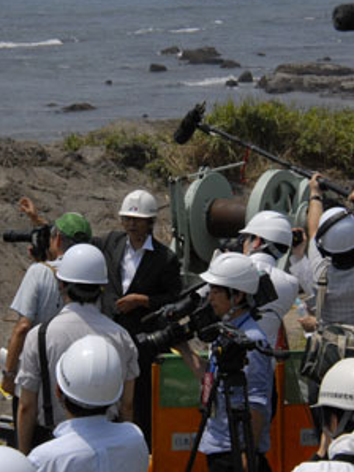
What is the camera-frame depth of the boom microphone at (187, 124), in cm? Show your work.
Opposite edges: (204, 105), (175, 142)
Physical size across the view ≈ 38.9 cm
Apparent size = √((204 - 175)² + (142 - 105)²) = 47 px
Focal length ≈ 1200 px
Depth = focal length × physical size / apparent size = 1200 × 38.9 / 47 = 993.2 cm
